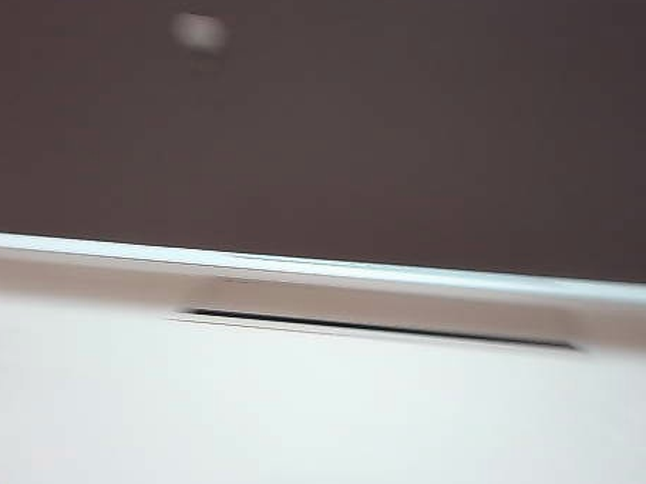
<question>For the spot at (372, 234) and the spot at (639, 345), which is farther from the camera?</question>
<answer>the spot at (372, 234)</answer>
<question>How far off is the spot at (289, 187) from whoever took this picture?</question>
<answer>around 709mm</answer>
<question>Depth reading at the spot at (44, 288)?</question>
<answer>around 689mm</answer>
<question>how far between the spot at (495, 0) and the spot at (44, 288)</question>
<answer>around 529mm</answer>
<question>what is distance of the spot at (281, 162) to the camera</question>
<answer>around 702mm</answer>
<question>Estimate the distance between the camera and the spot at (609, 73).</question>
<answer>around 611mm</answer>
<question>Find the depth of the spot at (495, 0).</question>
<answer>around 612mm</answer>
